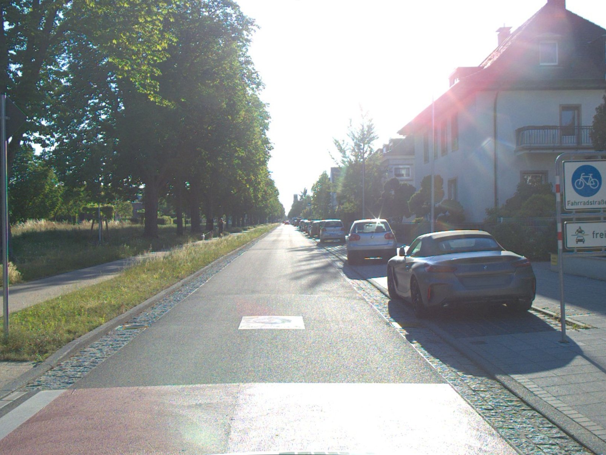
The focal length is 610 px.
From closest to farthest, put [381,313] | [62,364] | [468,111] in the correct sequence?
[62,364], [381,313], [468,111]

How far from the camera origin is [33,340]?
7693mm

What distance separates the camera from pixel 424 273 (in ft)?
31.7

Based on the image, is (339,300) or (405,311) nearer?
(405,311)

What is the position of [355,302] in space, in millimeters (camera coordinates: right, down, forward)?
(1016, 1378, 11831)

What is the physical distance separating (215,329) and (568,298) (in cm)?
613

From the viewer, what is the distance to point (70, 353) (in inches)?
294

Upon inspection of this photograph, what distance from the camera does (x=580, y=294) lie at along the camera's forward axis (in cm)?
1108

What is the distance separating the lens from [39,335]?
26.0 ft

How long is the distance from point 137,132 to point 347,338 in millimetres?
32192

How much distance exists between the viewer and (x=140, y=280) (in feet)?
50.4

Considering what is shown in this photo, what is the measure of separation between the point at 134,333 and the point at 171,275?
7.72 m

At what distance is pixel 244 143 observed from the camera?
3564 centimetres

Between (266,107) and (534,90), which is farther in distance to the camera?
(266,107)

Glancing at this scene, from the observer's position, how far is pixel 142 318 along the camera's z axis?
10234 mm

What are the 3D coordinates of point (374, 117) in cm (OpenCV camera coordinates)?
(663, -972, 5687)

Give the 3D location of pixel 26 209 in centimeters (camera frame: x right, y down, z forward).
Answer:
(-3448, -218, 7584)

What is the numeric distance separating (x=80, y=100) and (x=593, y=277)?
94.6 ft

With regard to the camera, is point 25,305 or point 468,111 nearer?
point 25,305

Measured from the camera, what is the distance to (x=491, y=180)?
102 feet

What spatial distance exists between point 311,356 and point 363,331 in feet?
5.78

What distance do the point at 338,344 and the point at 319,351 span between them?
485 millimetres

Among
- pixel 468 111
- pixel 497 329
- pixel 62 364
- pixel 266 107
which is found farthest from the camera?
pixel 266 107
